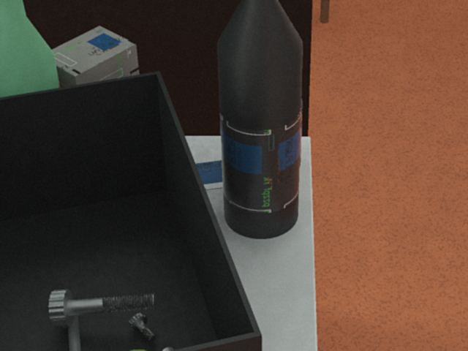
Guess how far the bolt at <140, 325> is from the lens. [meters]
0.923

In the actual world, the point at <189, 55> is how far from the bolt at <140, 325> (meters)?
0.703

For the log: distance between the point at <40, 278> and the point at <21, 240> (meters)?
0.070

Roughly how far is the point at <104, 198> from the point at <427, 153> in the actual scene (meters)?
1.404

